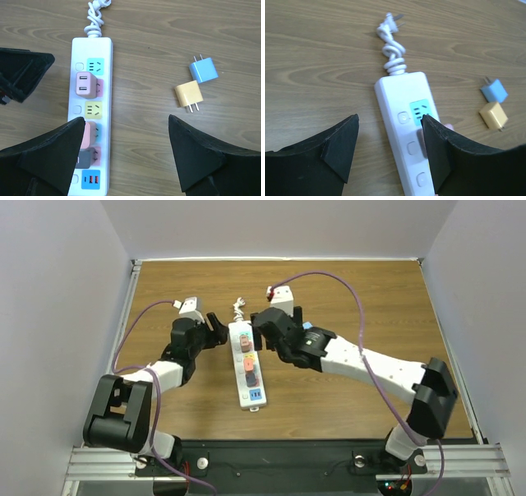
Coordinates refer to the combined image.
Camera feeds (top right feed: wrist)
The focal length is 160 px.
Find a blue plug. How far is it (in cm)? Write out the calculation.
Pixel: (494, 90)
Endpoints: (485, 78), (500, 102)
Size in pixels = √((500 − 485)² + (102 − 78)²) = 28 px
Physical size ≈ 6.0 cm
Depth = focal length × physical size / size in pixels = 160 × 6.0 / 28 = 34.3 cm
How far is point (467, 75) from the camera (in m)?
0.339
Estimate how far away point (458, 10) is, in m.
0.382
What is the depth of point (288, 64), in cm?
19.7
